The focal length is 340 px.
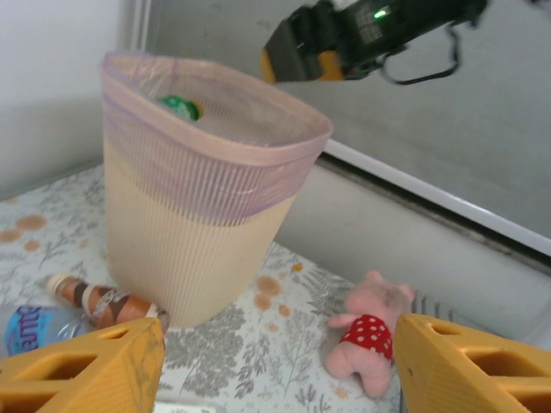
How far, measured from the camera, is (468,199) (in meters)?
0.645

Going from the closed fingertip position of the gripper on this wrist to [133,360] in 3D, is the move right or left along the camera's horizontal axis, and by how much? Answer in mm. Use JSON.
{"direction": "left", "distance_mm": 33}

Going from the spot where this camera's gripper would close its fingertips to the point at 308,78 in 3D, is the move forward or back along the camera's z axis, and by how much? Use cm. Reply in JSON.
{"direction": "forward", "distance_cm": 23.2}

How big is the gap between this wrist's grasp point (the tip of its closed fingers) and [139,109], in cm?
28.9

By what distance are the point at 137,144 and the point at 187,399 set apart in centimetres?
29.9

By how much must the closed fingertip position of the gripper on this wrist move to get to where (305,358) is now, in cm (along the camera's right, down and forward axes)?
(4.8, 18.9, 40.5)

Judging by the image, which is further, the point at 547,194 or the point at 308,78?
the point at 547,194

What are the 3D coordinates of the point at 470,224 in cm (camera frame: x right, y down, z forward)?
(39.9, 3.7, 67.6)

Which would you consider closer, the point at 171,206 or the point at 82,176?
the point at 171,206

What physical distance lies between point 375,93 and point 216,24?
0.347 metres

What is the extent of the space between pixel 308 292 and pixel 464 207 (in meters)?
0.342

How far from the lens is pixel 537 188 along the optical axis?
1.953 feet

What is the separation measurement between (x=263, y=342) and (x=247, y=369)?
0.053 meters

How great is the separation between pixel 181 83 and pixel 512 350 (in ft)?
1.655

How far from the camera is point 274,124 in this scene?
52.3 cm

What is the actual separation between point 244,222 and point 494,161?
19.49 inches

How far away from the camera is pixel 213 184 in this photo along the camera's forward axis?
0.325m

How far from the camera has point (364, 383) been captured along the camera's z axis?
48.0 cm

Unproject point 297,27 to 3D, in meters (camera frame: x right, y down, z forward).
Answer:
(0.024, -0.169, 0.317)

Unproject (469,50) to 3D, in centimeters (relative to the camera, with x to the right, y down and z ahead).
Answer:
(32.3, -25.5, 54.7)

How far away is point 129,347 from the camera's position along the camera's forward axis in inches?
2.96

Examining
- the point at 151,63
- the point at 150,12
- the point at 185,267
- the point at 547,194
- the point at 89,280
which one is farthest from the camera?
the point at 150,12

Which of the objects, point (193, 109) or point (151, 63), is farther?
point (193, 109)

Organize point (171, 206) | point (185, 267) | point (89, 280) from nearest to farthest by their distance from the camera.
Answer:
point (171, 206) → point (185, 267) → point (89, 280)

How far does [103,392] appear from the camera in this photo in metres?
0.065

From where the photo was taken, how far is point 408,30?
0.992ft

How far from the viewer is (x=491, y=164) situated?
605 mm
